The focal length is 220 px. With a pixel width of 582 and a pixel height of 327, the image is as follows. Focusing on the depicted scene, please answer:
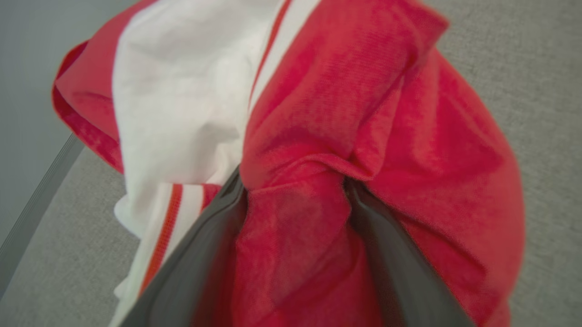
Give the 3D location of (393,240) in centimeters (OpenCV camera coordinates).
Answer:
(3.2, 2.7, 7.0)

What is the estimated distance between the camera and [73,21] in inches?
15.44

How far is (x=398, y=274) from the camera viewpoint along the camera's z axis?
0.062 metres

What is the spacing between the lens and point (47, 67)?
1.250 feet

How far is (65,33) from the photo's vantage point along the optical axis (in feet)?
1.270

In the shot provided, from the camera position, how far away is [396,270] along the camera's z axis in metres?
0.063

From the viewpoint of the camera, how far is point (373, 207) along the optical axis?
79 millimetres

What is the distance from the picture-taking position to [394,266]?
0.211 feet

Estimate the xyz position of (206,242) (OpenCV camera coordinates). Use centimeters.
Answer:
(-2.7, 2.8, 6.9)

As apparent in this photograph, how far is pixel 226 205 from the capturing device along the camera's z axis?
0.259 feet

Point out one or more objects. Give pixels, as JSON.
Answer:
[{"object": "garment", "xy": [363, 91]}]

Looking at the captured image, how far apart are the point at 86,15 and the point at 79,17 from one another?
1.3 cm
